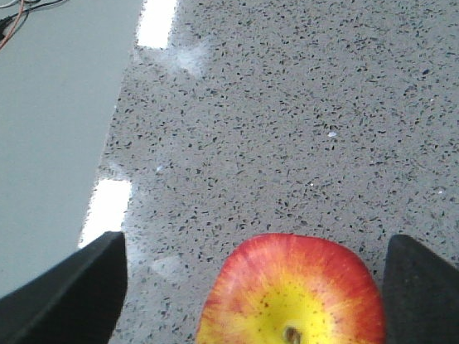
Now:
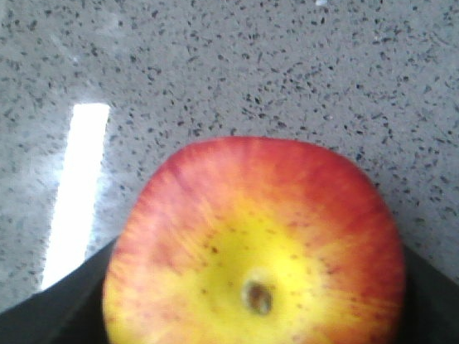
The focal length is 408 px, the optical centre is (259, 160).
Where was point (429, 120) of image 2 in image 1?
[412, 223]
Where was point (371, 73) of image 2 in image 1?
[369, 186]
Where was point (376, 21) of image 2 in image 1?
[371, 149]
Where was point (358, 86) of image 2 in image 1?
[359, 196]
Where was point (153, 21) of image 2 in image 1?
[213, 145]
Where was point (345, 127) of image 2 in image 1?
[351, 226]
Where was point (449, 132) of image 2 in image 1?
[426, 232]
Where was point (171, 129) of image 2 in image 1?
[224, 223]
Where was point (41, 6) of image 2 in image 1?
[135, 131]
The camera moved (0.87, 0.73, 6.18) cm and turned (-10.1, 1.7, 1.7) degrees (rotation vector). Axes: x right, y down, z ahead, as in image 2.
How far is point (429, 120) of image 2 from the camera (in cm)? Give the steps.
In image 1: (412, 223)
Lens distortion: small
With the camera's turn undone = (412, 223) rotated by (10.1, -1.7, -1.7) degrees = (398, 146)
Shift in x = 398 - 429 = -31 px
Pixels from centre = 398 - 259 = 139 px
Depth = (focal length × move right - pixels from centre × move ahead) / shift = (408 × 0.87 - 139 × 6.18) / (-31) = (354.96 - 859.02) / (-31) = -504.06 / (-31) = 16.3 cm
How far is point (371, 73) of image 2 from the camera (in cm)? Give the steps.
In image 1: (369, 186)
Lens distortion: small
With the camera's turn undone = (369, 186) rotated by (10.1, -1.7, -1.7) degrees = (356, 111)
Shift in y = 111 - 73 = 38 px
Pixels from centre = 111 - 160 = -49 px
Depth = (focal length × move down - pixels from centre × move ahead) / shift = (408 × 0.73 - (-49) × 6.18) / 38 = (297.84 - (-302.82)) / 38 = 600.66 / 38 = 15.8 cm
